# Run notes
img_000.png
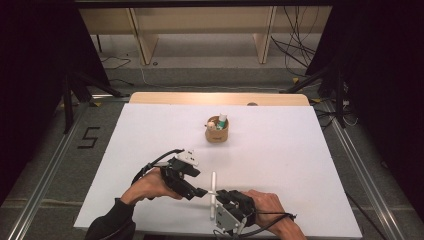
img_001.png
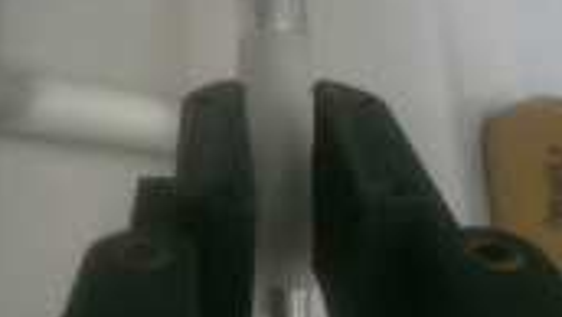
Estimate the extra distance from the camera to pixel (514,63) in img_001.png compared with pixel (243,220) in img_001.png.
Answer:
30.1 cm
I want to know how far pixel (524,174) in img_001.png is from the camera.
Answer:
30.0 cm
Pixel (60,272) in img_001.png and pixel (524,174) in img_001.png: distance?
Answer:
21.0 cm
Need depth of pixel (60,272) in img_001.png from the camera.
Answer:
14.9 cm
